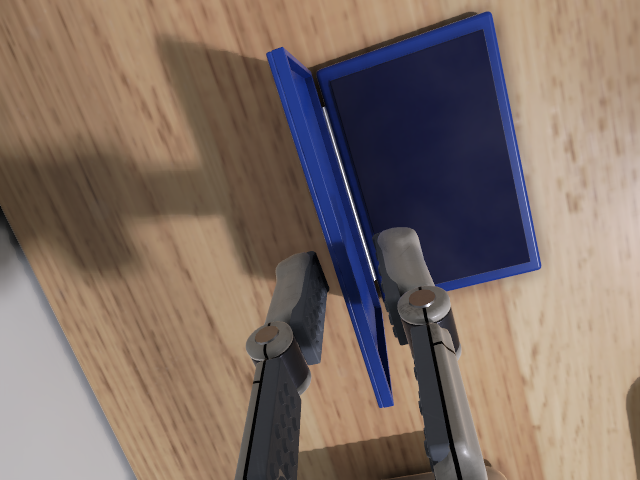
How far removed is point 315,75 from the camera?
19.2 cm

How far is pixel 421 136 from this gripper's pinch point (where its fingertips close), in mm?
86

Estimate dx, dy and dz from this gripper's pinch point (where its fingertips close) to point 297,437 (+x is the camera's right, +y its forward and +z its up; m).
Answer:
(-0.014, -0.032, -0.028)

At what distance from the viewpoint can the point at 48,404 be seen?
0.23m

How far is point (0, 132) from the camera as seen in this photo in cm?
21.6

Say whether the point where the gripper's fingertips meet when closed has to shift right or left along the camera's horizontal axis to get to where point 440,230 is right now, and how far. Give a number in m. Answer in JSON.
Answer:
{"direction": "right", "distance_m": 0.044}

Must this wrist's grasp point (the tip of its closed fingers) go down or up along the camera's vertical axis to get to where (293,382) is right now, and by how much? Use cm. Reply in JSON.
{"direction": "down", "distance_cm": 2.0}

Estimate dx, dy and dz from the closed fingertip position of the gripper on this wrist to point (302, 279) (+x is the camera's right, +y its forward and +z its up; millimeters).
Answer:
(-14, -1, 3)

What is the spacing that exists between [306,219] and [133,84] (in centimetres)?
10.0

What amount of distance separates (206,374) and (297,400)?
0.15 metres

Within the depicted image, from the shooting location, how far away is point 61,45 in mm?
201

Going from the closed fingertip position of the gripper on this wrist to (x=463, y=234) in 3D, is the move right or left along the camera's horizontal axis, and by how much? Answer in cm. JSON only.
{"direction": "right", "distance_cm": 5.4}

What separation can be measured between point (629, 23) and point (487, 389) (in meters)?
0.17

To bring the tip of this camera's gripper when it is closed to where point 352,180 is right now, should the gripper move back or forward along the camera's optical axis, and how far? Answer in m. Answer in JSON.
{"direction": "forward", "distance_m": 0.066}

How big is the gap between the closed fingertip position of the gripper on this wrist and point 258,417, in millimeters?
50

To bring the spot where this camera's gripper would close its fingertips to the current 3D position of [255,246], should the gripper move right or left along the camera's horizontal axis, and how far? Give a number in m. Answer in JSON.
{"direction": "left", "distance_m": 0.040}

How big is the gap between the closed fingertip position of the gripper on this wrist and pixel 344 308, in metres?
0.10

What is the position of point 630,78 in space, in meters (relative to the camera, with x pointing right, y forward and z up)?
(0.125, 0.179, 0.065)

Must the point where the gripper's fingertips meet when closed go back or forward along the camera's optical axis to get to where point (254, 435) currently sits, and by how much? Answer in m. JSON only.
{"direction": "back", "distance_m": 0.045}

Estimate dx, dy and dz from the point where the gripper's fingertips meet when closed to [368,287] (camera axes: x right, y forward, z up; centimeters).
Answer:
(1.3, 7.6, -0.7)
